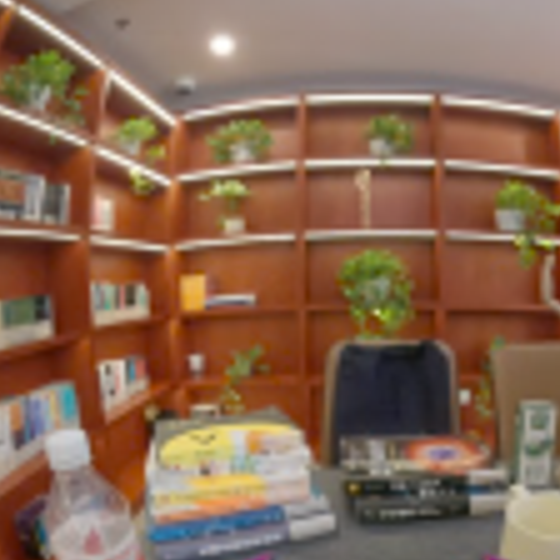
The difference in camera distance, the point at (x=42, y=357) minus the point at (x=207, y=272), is -1.0 m.
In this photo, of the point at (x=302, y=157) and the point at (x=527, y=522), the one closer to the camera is the point at (x=527, y=522).
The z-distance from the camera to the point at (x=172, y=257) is 2.7 m.
